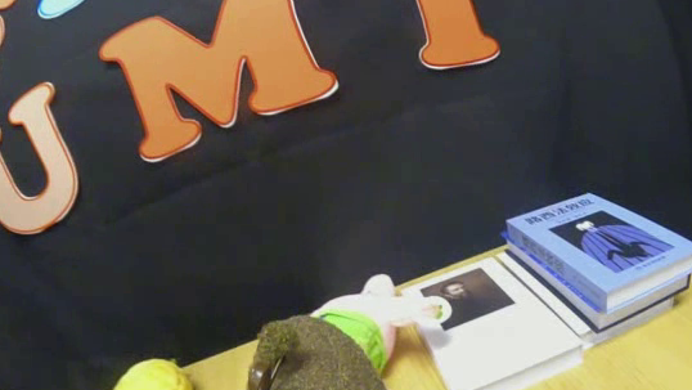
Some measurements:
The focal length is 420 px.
What's the depth of point <99, 197> in this frame?
1. 48.4cm 2. 70.1cm
2
Need depth of the white book at pixel <497, 334> from the camera.
1. 10.9cm 2. 5.3cm 3. 45.4cm 4. 22.2cm
3
Relative to the camera, is point <308, 90> nearer than point <531, 241>?
1. Yes 2. No
2
Based on this photo, what's the distance between the white book at pixel <497, 334> and point <672, 81>?
1. 178.6cm 2. 19.4cm 3. 85.2cm 4. 40.6cm
3
I'd like the distance from the camera to point <503, 310>.
1. 24.2cm 2. 49.6cm 3. 11.8cm
2
